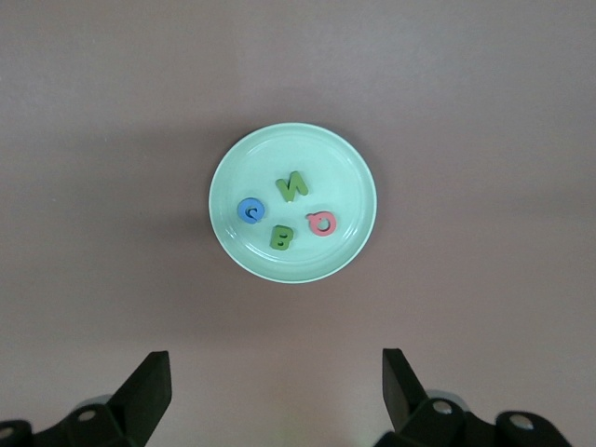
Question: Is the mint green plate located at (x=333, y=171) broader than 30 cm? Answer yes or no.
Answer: No.

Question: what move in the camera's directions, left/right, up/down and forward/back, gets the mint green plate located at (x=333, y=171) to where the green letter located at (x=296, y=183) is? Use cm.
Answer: Left: 4.5 cm, down: 1.4 cm, forward: 0.1 cm.

